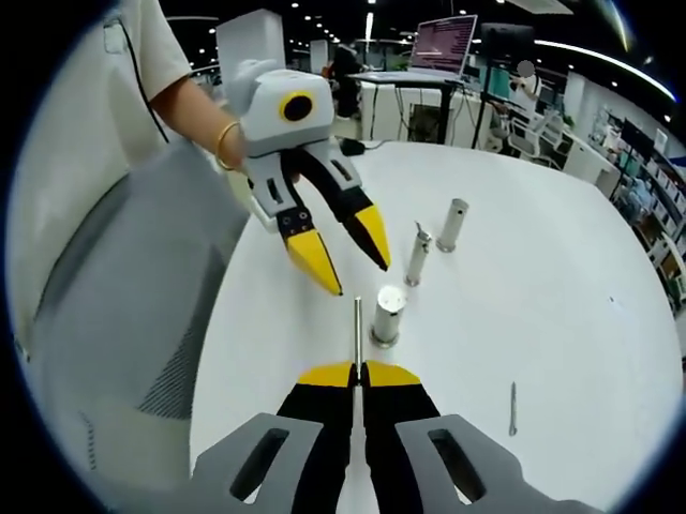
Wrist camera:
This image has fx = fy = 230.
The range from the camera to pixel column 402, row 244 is 10.6 in.
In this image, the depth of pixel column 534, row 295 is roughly 8.3 in.
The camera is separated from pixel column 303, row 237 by 5.8 in.
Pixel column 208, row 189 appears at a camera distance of 9.9 in.
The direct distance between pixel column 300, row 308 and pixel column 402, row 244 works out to 5.5 in.
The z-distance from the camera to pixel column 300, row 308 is 8.4 in.
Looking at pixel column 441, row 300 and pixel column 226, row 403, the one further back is pixel column 441, row 300.
